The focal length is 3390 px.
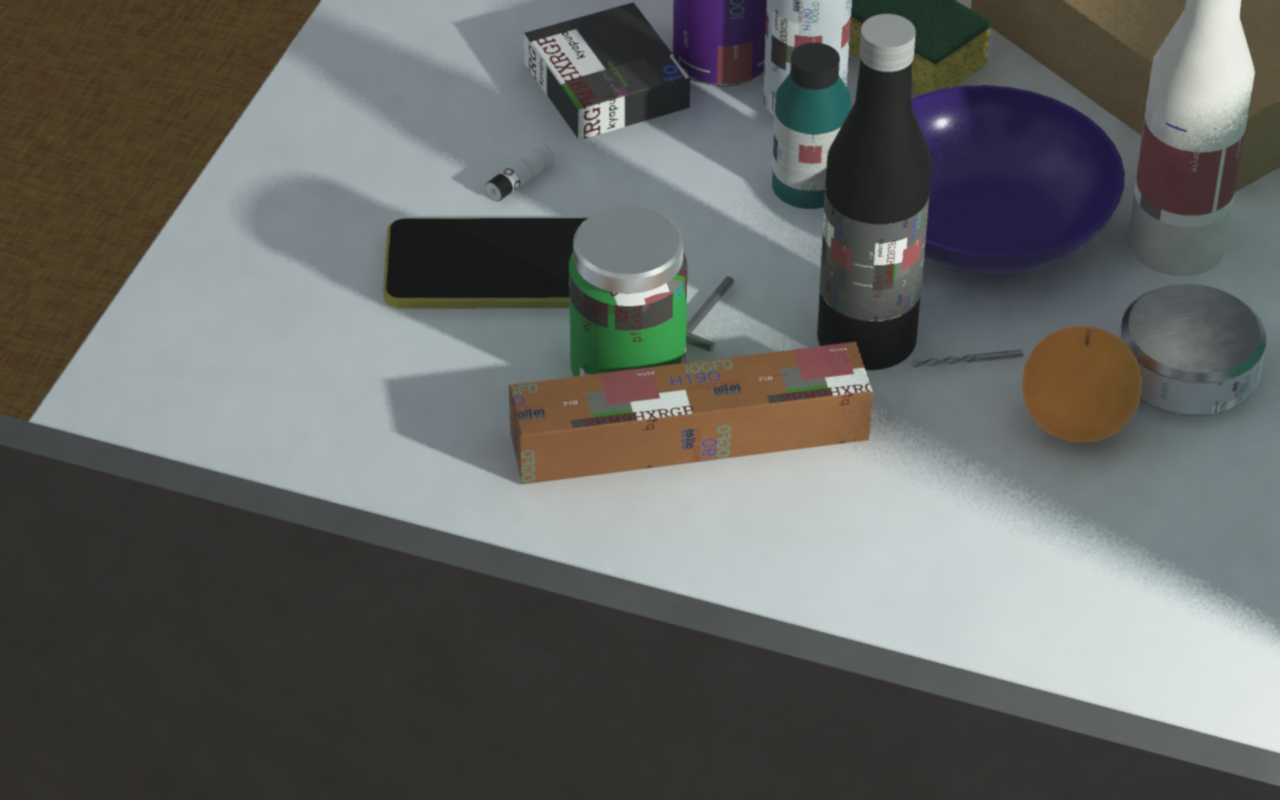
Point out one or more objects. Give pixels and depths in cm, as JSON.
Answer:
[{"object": "box", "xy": [689, 412], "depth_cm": 193.0}]

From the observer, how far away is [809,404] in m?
1.941

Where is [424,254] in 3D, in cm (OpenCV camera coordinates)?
(-13.2, -8.9, 207.4)

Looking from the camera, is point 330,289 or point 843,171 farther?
point 330,289

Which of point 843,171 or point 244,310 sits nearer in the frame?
point 843,171

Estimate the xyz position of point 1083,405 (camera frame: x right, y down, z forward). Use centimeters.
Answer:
(25.2, 0.3, 192.8)

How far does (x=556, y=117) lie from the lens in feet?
7.159

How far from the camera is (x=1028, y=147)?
2.137 metres

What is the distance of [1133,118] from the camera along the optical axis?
85.39 inches

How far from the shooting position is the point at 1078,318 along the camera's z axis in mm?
2047

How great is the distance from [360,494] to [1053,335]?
0.409m

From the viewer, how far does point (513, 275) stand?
2060 mm

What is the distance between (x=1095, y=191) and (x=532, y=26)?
1.321 ft

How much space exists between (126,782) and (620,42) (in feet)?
1.961

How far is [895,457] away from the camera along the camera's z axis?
196.1 centimetres

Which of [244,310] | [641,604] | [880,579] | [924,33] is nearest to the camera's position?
[641,604]

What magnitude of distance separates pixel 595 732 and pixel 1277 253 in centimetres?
60.6

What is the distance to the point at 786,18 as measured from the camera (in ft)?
6.942
